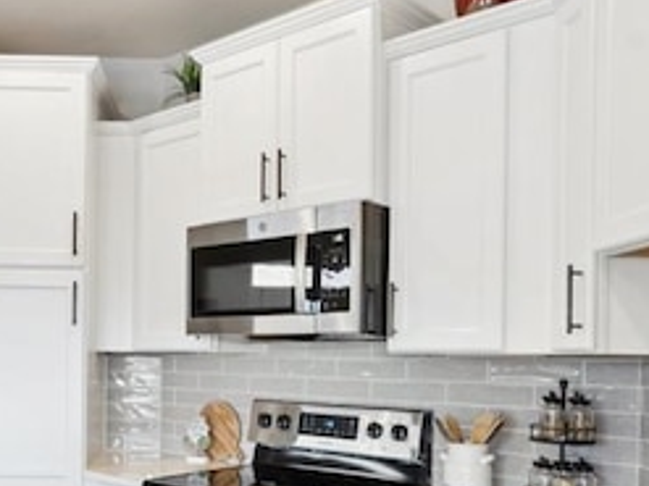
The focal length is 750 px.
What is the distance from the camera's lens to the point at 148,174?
9.93ft

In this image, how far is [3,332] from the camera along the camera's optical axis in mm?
2729

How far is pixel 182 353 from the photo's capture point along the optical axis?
3122 millimetres

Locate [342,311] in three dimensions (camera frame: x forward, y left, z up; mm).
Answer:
(2290, -48, -215)

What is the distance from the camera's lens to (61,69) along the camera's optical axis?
9.52ft

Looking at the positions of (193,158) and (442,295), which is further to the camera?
(193,158)

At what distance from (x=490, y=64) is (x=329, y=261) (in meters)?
0.70

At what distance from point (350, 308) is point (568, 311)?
62 cm

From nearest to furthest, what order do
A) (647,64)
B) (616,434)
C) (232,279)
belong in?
1. (647,64)
2. (616,434)
3. (232,279)

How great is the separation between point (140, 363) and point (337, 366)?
952mm

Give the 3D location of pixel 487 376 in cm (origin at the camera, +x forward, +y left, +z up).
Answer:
(241, -50, -43)

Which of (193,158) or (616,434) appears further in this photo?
(193,158)

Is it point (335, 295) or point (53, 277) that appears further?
point (53, 277)

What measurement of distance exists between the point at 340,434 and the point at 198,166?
3.71 ft

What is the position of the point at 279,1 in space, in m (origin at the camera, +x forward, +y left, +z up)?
(3.13, 0.19, 0.92)

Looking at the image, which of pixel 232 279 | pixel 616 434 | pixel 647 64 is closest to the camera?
pixel 647 64

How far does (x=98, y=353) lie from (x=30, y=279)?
41 centimetres

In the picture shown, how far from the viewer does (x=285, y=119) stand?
254cm

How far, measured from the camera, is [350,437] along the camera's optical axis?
2.59m

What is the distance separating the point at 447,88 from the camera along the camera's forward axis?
2.31 metres

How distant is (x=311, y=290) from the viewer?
2362mm

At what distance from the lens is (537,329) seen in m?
2.04

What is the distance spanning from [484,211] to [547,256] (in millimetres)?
229
